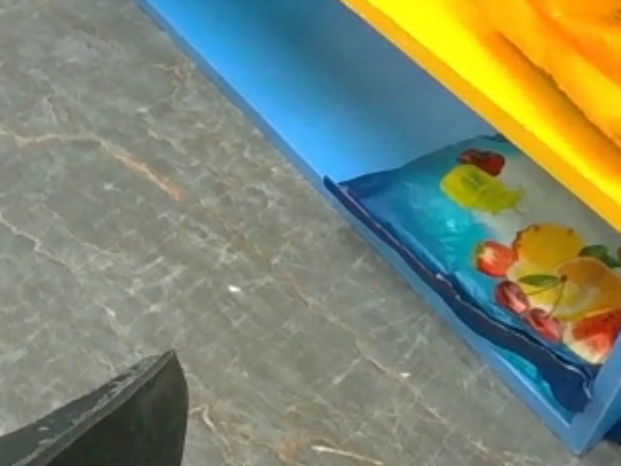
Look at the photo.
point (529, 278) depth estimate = 445 mm
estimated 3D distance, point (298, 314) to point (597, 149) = 188 mm
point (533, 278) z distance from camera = 445 mm
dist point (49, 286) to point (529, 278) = 252 mm
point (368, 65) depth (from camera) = 638 mm
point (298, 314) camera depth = 474 mm
